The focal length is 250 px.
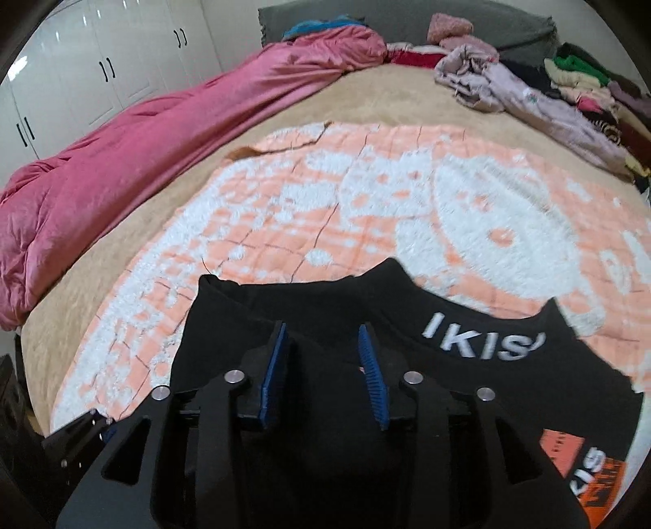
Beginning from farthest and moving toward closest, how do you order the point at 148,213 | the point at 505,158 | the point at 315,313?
the point at 148,213, the point at 505,158, the point at 315,313

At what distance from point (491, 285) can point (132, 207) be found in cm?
57.3

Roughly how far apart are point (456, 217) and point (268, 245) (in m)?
0.182

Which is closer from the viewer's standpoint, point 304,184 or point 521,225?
point 521,225

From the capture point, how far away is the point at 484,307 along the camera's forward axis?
0.510 ft

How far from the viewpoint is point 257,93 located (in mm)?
494

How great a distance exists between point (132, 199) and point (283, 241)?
390mm

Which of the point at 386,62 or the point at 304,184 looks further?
the point at 386,62

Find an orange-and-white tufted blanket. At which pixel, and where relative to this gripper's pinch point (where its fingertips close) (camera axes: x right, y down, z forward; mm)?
(366, 212), offset (40, -90, 106)

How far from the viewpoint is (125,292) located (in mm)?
224

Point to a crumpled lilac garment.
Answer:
[529, 97]

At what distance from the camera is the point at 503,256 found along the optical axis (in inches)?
6.97

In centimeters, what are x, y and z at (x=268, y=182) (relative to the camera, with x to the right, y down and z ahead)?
(-7.1, -10.8, 30.0)

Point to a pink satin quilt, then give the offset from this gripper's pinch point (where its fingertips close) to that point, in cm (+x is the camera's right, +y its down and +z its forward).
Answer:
(142, 142), offset (-38.0, -29.7, 24.0)

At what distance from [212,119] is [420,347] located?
564 millimetres

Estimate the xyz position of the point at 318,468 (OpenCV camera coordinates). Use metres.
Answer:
(-0.003, 0.103, 0.097)

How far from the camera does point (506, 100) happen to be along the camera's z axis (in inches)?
15.48

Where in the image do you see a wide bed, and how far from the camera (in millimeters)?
(121, 260), 271 millimeters

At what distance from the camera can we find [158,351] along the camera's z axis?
172 mm

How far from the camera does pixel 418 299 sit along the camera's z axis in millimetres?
149

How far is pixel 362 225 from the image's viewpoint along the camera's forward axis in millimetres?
225
